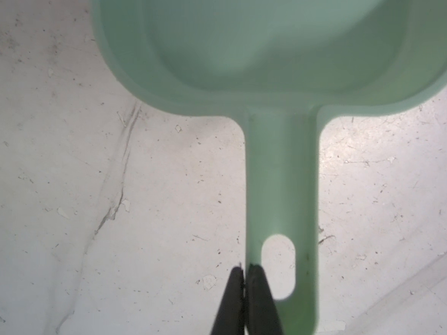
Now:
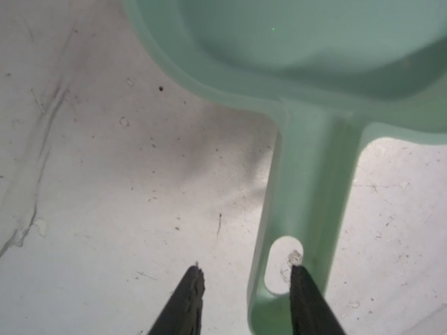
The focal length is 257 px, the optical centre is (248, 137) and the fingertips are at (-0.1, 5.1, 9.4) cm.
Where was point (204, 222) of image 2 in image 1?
[238, 196]
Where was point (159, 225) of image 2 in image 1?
[206, 199]
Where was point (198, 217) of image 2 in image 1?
[234, 192]
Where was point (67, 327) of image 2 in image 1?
[146, 278]
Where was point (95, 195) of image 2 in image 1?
[161, 180]
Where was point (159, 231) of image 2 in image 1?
[206, 204]
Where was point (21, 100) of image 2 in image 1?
[110, 119]
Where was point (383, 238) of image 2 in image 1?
[379, 202]
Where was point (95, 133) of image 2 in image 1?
[159, 137]
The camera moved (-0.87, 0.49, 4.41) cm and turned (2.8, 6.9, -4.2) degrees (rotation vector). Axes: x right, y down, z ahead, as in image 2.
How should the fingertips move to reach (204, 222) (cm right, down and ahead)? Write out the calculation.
Same point in image 1: (238, 196)
Lens distortion: small
Corrected for the turn = (238, 196) rotated by (-2.8, -6.9, 4.2) degrees = (201, 208)
Disparity in y = 208 - 222 = -14 px
Pixels from centre = 208 - 137 = 71 px
Depth = (focal length * move down - pixels from centre * move ahead) / disparity = (257 * 0.49 - 71 * 4.41) / (-14) = (125.93 - 313.11) / (-14) = -187.18 / (-14) = 13.4 cm
Right of the camera ~ -2.3 cm
Down from the camera ~ 4.1 cm
Offset = (right, down, depth) - fingertips = (-2.3, 4.1, 13.4) - (-0.1, 5.1, 9.4) = (-2.2, -1.0, 4.0) cm
Would the fingertips close on that exact spot? no
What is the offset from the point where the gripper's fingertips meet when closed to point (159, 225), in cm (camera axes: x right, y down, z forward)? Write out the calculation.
Same point in image 1: (206, 199)
Lens distortion: small
Corrected for the turn = (206, 199) rotated by (-2.8, -6.9, 4.2) degrees = (168, 210)
Disparity in y = 210 - 225 = -15 px
Pixels from centre = 210 - 137 = 73 px
Depth = (focal length * move down - pixels from centre * move ahead) / disparity = (257 * 0.49 - 73 * 4.41) / (-15) = (125.93 - 321.93) / (-15) = -196 / (-15) = 13.1 cm
Right of the camera ~ -4.6 cm
Down from the camera ~ 4.2 cm
Offset = (right, down, depth) - fingertips = (-4.6, 4.2, 13.1) - (-0.1, 5.1, 9.4) = (-4.5, -0.9, 3.7) cm
Would the fingertips close on that exact spot? no
